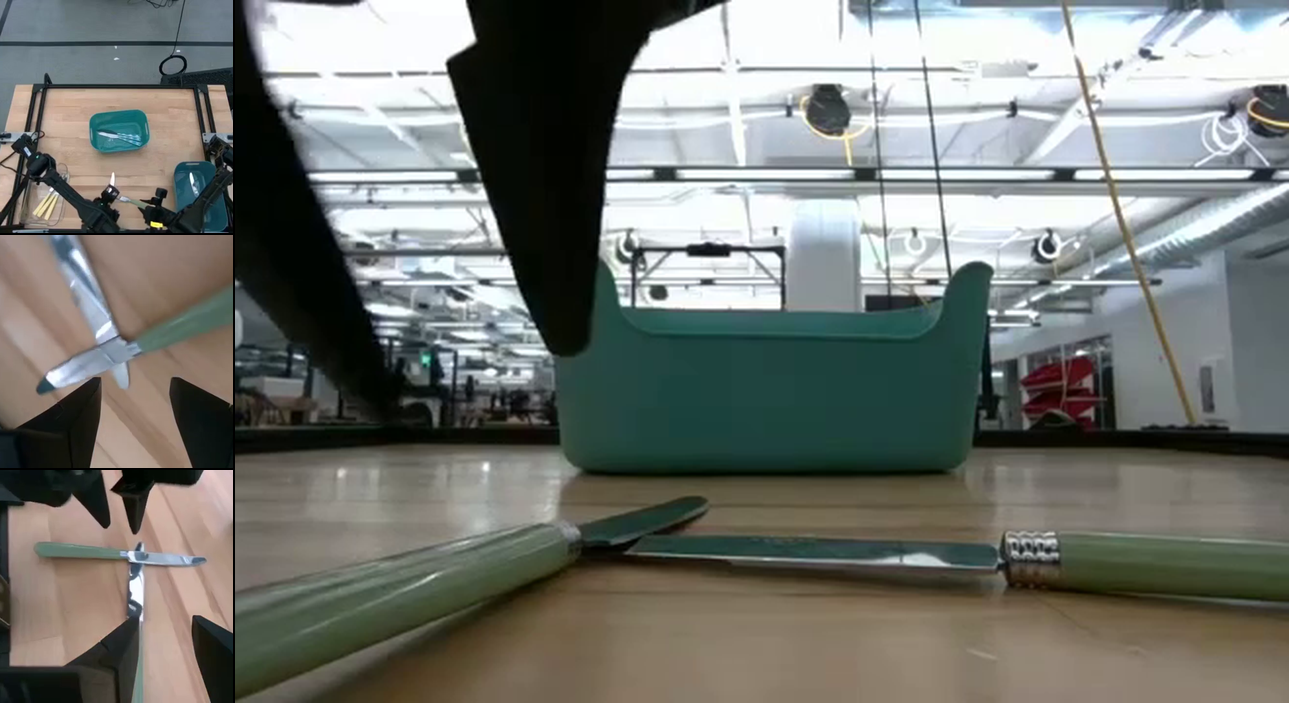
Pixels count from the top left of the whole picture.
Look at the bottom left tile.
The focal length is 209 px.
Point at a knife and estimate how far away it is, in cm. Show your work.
Pixel: (118, 554)
Edges: (34, 548), (206, 561)
Span in the image = sqrt((206 - 34)^2 + (561 - 548)^2) = 172 px
Actual span: about 21.5 cm
Depth = focal length * actual span / span in the image = 209 * 21.5 / 172 = 26.1 cm
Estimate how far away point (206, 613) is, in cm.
24.5
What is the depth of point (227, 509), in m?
0.363
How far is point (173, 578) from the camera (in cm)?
25.9
